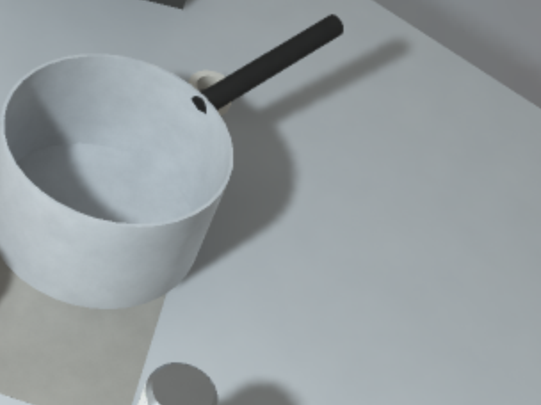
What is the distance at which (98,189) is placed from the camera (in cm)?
123.2

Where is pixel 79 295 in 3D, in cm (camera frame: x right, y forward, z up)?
(-16.2, 113.3, -7.9)

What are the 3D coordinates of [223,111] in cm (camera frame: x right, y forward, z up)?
(-4.7, 134.5, 9.2)

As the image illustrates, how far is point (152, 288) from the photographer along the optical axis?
3.773ft

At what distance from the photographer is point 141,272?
3.675 feet

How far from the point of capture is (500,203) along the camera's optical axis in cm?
137.9

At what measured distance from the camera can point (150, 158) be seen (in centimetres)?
126.7

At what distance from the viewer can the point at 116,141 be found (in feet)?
4.150

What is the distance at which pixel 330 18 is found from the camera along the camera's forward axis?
1.265 meters

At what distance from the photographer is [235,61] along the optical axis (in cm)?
141.0
